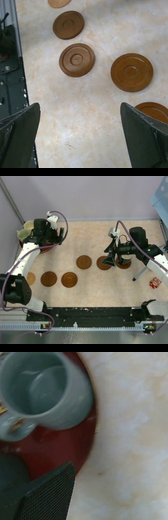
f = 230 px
Tell me the distance between the dark red tray at pixel (55,448) and pixel (30,430). (Unit: m)

about 0.044 metres

Nearer to camera: pixel (30,430), or pixel (70,407)?

pixel (70,407)

Need depth of the dark red tray at pixel (55,448) from the camera. (Unit: m)

about 0.368 metres

Determine whether pixel (26,443) is positioned at a distance of less than 0.2 metres from the camera.

no

